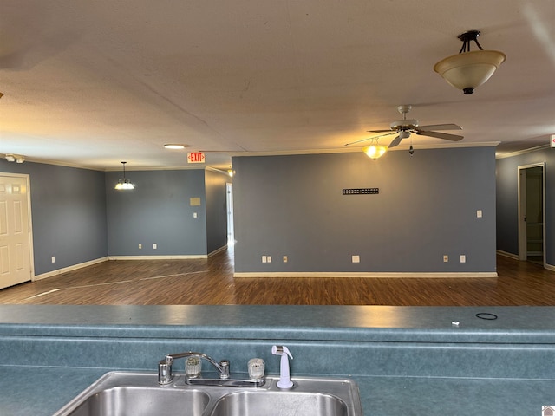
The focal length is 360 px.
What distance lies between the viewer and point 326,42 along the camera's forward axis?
2.04 metres

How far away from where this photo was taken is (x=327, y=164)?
671 cm

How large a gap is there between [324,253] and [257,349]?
5.54 metres

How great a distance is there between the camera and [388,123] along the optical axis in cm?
423

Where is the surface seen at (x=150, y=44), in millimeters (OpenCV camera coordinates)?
(-704, -906, 2020)

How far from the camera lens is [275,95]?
306cm

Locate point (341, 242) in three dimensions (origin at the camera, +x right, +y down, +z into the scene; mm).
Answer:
(1175, 631, 6715)

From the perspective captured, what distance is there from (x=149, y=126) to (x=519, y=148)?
22.9ft

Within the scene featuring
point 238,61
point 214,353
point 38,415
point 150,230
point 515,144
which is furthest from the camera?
point 150,230

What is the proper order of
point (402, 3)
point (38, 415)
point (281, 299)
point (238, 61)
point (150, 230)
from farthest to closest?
point (150, 230) → point (281, 299) → point (238, 61) → point (402, 3) → point (38, 415)

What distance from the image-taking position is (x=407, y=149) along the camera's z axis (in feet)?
21.3

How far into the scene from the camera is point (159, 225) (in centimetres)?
938

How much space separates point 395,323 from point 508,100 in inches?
119

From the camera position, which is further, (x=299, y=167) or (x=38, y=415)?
(x=299, y=167)

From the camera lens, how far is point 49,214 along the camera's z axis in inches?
296

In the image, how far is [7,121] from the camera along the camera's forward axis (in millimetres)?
3766

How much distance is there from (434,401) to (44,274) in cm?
808

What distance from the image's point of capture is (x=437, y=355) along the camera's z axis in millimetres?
1255

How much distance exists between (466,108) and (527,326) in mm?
2976

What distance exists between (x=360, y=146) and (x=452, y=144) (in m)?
1.60

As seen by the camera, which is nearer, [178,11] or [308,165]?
[178,11]

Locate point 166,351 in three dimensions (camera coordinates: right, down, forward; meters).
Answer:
(-0.41, 0.53, 1.35)

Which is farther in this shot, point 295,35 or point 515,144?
point 515,144
